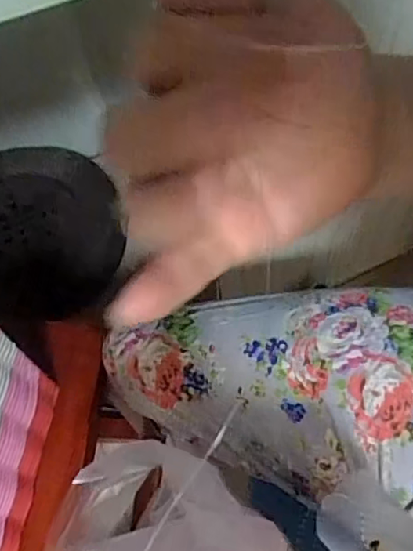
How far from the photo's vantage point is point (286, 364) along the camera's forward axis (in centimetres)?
44.9

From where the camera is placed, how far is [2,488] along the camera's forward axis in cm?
45.7

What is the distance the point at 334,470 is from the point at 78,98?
99.8cm

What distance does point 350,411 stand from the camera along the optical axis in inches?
16.83

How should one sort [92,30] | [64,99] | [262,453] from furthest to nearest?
1. [64,99]
2. [92,30]
3. [262,453]

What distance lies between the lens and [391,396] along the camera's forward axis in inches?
16.56

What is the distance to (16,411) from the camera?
477mm

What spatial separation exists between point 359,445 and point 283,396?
6.8cm

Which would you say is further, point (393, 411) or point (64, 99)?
point (64, 99)

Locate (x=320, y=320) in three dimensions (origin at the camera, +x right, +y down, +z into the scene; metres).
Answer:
(0.097, 0.038, 0.465)

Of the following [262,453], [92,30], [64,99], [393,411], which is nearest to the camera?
[393,411]

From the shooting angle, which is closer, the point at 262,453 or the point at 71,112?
the point at 262,453

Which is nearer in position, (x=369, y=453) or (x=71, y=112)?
(x=369, y=453)

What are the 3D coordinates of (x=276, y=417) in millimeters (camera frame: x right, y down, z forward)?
(57, 114, 450)

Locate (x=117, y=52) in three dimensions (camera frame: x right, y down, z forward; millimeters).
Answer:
(-176, -444, 1080)

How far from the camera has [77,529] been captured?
35.9cm

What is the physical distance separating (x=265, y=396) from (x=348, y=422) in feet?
0.224

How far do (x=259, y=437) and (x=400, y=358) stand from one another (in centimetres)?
13.4

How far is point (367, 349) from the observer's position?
436 mm

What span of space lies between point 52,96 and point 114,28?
9.12 inches

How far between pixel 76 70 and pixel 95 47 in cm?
7.8

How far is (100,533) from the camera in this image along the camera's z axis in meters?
0.360

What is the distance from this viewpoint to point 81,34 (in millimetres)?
1051
